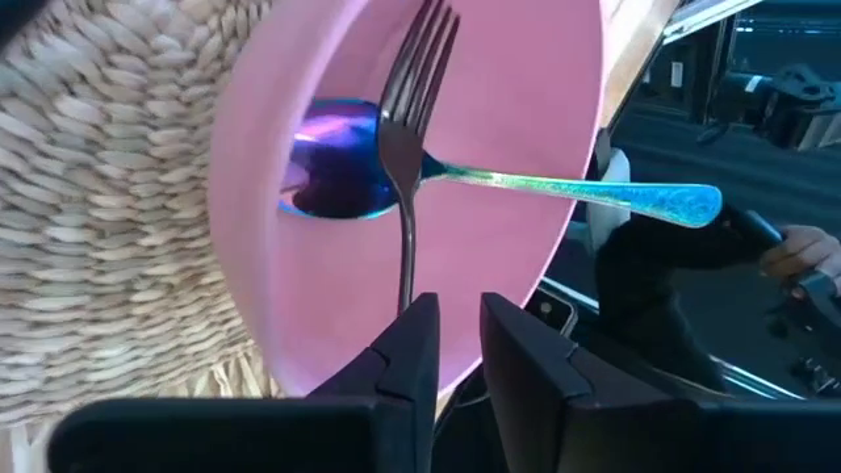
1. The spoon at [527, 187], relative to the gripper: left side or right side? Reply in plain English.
Relative to the end effector, the spoon at [527, 187] falls on the right.
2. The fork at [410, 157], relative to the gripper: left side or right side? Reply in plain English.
Relative to the end effector, the fork at [410, 157] falls on the left.
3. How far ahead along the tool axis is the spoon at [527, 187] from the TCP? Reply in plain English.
Looking down the gripper's axis, the fingertips are behind the spoon at [527, 187] by 0.074 m.
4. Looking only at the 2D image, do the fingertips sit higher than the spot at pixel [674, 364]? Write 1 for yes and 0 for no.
1.
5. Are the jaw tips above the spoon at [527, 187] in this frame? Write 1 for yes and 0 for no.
0.
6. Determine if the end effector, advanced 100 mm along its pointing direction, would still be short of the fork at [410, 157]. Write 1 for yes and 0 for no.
0
